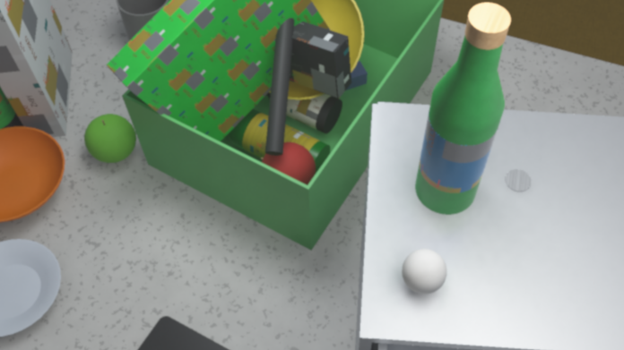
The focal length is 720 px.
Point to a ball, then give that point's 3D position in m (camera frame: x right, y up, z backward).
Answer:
[424, 271], at (0.097, -0.083, -0.611)

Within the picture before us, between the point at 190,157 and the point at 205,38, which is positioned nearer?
the point at 205,38

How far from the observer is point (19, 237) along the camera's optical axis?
42.15 inches

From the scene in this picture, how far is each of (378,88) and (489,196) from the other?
0.341 meters

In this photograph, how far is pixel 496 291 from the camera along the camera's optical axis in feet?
2.099

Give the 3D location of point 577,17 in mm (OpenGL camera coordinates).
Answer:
(869, 516, -2309)

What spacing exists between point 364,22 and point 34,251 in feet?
2.095

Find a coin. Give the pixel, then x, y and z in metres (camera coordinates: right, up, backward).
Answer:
(517, 180), at (0.204, -0.005, -0.701)

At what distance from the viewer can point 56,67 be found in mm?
1164

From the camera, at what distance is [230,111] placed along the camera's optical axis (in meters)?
1.055

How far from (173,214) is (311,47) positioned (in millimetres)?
326

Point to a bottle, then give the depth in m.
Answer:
(463,115), 0.562 m

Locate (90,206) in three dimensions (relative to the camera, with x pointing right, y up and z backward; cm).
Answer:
(-33.5, -4.7, -109.7)

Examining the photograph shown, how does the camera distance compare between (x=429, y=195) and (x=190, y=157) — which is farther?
(x=190, y=157)

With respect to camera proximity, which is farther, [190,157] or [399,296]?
[190,157]

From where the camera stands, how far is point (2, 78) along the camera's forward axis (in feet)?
3.424

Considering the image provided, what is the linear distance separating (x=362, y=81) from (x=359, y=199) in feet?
0.740

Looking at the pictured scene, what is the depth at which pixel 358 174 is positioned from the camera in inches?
43.08

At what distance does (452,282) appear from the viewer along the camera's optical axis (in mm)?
646

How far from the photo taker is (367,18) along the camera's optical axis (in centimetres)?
121.1

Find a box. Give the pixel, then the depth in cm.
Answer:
(15, 33), 98.8 cm
